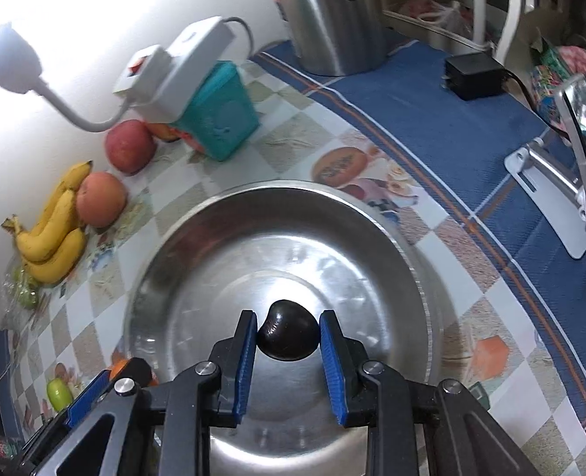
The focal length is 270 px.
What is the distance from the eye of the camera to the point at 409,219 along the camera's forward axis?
0.188m

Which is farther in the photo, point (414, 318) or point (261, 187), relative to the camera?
point (261, 187)

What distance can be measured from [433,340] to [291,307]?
0.082m

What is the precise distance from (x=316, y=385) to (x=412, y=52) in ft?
1.321

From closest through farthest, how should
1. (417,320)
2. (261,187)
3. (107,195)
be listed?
(417,320) → (261,187) → (107,195)

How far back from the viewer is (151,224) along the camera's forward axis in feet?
0.876

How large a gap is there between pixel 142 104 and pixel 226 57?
25.7 cm

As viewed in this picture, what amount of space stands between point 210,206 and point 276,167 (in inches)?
3.03

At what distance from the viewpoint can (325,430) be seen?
14.6 cm

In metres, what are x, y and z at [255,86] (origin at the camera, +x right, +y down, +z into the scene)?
(-0.050, -0.209, 0.322)

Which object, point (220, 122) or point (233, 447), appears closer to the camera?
point (233, 447)

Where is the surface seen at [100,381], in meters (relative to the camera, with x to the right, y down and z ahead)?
(-0.136, 0.100, 0.132)

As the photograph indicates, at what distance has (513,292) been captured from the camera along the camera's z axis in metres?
0.142

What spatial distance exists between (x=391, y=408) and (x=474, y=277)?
144 mm

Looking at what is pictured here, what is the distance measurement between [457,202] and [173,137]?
33.7 cm

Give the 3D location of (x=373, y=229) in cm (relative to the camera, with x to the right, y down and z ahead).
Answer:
(5.1, -0.6, 16.4)

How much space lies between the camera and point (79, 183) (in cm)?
28.5

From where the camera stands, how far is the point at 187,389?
6.3 cm

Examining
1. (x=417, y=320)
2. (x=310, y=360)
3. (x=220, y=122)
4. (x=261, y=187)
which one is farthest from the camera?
(x=220, y=122)

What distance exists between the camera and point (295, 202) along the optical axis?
7.68 inches

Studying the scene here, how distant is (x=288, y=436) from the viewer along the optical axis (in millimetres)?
150

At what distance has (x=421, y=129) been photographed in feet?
0.719

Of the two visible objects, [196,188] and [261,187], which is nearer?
[261,187]
